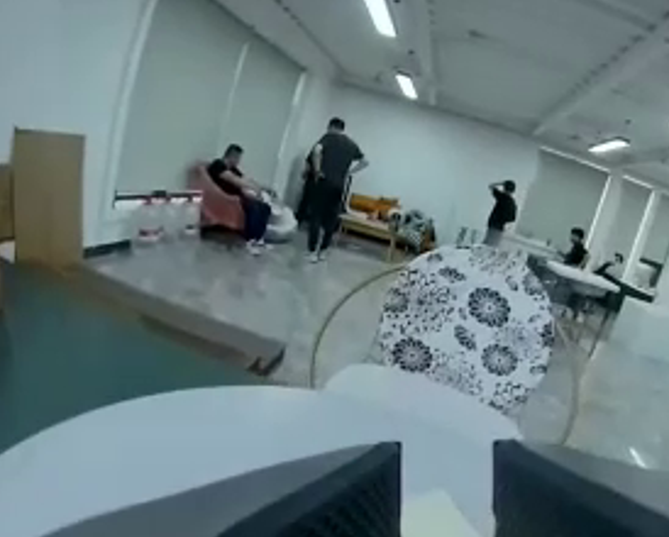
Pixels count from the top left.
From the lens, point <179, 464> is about 11.5 in away.
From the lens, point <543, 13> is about 93.1 in away.
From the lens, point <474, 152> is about 192.6 in away.
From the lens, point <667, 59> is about 80.0 in away.
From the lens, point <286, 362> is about 88.6 in away.
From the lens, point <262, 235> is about 169.2 in away.
